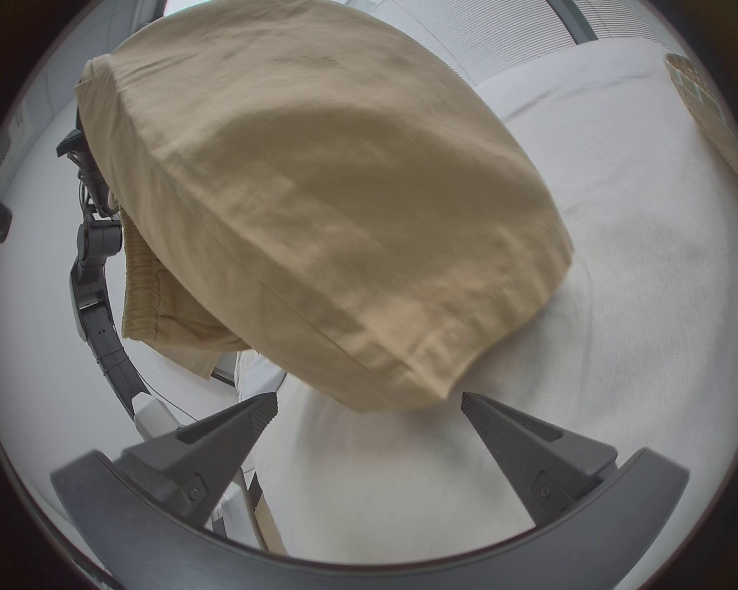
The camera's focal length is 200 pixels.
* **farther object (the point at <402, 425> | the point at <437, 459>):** The point at <402, 425>.
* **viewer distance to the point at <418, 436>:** 124 mm.
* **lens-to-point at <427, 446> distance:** 114 mm.
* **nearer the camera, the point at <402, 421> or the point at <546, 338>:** The point at <546, 338>.
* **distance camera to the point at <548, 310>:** 100 mm.
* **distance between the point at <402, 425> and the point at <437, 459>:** 40 mm.
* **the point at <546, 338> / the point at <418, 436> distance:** 109 mm.
